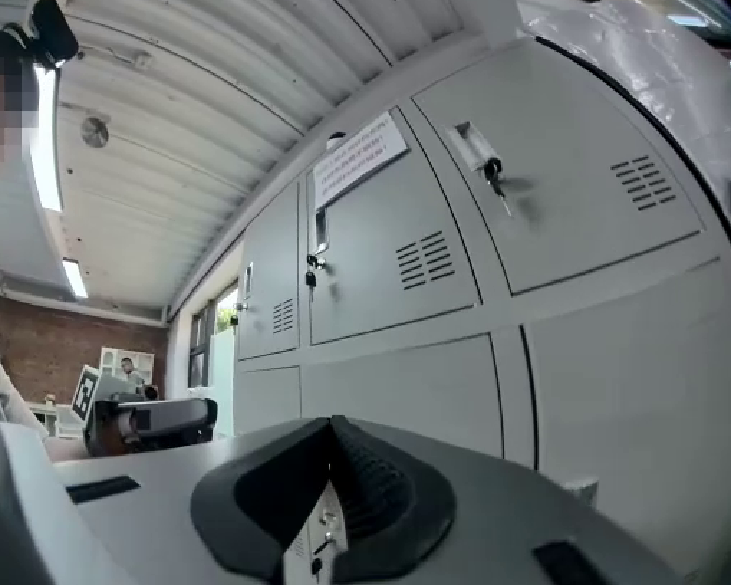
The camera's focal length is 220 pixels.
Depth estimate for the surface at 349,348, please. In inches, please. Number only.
11.4
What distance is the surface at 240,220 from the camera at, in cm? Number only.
169.5
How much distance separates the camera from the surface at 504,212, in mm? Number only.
224
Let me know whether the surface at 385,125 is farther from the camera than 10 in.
Yes.
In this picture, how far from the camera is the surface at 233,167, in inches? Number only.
55.6
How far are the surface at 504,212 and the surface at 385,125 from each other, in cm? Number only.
30.5
